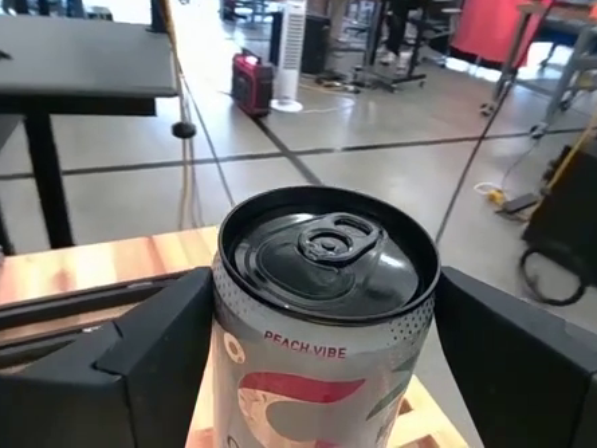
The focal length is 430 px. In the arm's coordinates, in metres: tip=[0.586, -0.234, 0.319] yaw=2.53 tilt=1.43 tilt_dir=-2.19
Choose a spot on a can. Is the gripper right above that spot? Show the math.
Can: pixel (328, 260)
Going straight down, the gripper lands at: (329, 283)
Offset right in the picture: about -0.001 m
Offset up in the picture: about -0.002 m
Picture right, in the arm's axes = (cos(yaw), sin(yaw)) = (cos(2.53), sin(2.53)) = (-0.819, 0.574)
Picture up, in the arm's axes = (-sin(yaw), cos(yaw)) = (-0.574, -0.819)
Move = offset right * picture right + offset up * picture up = -0.001 * (-0.819, 0.574) + (-0.002) * (-0.574, -0.819) = (0.002, 0.001) m
Goal = tip + move = (0.586, -0.234) + (0.002, 0.001) = (0.588, -0.233) m
Length of the move = sqrt(0.002^2 + 0.001^2) = 0.002 m
Lined up (within 0.02 m)? 0.002 < 0.02, so yes
